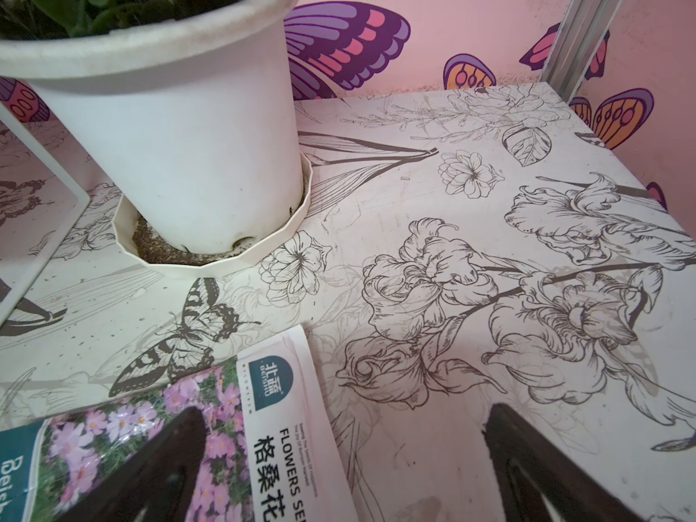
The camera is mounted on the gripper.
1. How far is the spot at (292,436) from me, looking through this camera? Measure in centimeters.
15.3 cm, roughly.
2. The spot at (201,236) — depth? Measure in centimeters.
Maybe 21.0 cm.
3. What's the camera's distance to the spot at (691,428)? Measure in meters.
0.153 m, roughly.
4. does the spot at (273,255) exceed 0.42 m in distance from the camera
no
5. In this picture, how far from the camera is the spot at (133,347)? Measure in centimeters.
Estimated at 19.2 cm.
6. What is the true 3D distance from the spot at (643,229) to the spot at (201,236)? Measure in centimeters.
About 33.3 cm apart.
